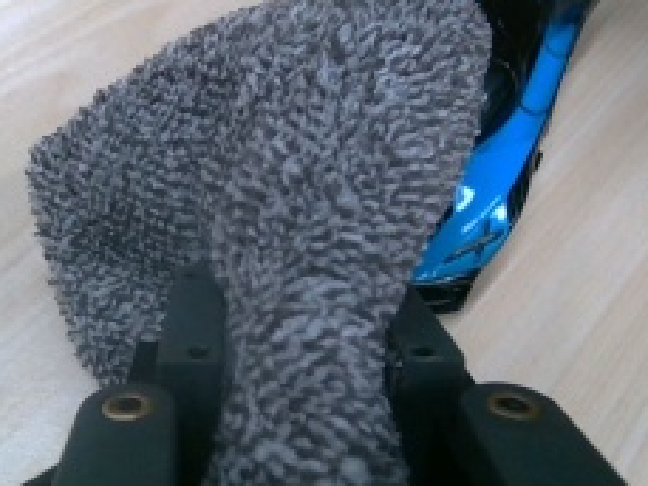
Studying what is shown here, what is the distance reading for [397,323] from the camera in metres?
0.084

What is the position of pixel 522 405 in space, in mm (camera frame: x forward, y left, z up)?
(75, -22, -19)

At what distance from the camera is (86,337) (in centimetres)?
11.2

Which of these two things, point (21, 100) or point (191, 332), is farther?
point (21, 100)

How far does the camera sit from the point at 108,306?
0.110 metres

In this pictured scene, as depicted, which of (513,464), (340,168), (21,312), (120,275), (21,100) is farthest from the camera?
(21,100)

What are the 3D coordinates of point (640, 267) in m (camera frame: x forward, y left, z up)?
(0.181, -0.084, -0.007)

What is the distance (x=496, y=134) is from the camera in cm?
15.7

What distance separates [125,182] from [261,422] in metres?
0.052

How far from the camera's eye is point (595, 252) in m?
0.180

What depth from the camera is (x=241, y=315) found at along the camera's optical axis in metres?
0.082

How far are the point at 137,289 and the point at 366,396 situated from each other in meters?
0.054

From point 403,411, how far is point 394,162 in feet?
0.108

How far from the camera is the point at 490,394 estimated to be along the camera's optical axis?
0.076 metres

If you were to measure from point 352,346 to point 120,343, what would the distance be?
1.99 inches

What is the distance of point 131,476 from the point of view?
5.7 cm

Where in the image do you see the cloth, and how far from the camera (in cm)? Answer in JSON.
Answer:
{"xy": [292, 187], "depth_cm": 8.5}

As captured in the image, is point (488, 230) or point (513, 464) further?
point (488, 230)
